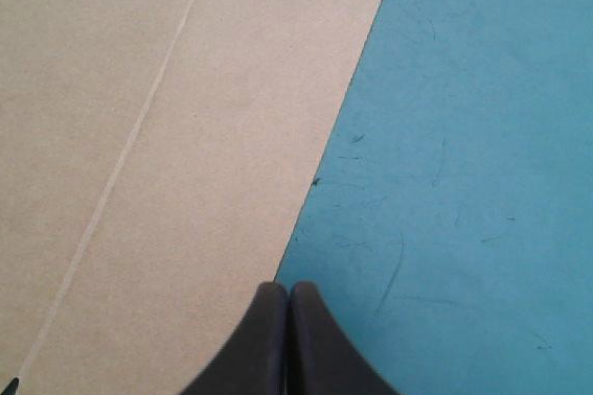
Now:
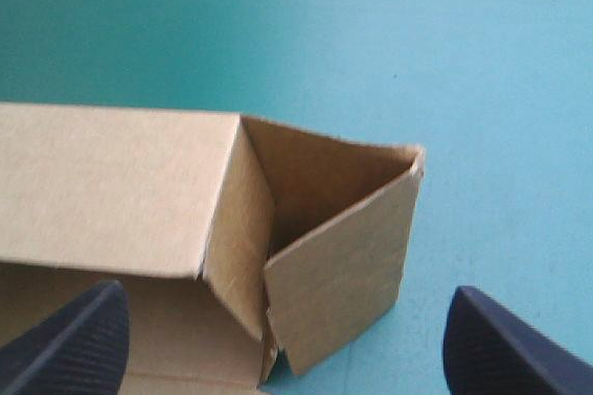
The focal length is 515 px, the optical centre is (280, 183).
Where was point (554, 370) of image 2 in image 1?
on the gripper
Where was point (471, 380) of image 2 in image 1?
on the gripper
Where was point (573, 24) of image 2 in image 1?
out of view
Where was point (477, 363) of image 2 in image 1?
on the gripper
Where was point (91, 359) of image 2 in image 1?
on the gripper
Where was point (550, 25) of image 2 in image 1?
out of view
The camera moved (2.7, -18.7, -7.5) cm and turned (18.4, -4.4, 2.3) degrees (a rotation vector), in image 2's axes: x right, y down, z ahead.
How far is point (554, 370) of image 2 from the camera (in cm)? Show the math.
Match in image 1: it moves with the camera, so can't triangulate
Depth ≈ 8.4 cm
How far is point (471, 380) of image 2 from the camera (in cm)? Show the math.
Match in image 1: it moves with the camera, so can't triangulate
Depth ≈ 10.6 cm
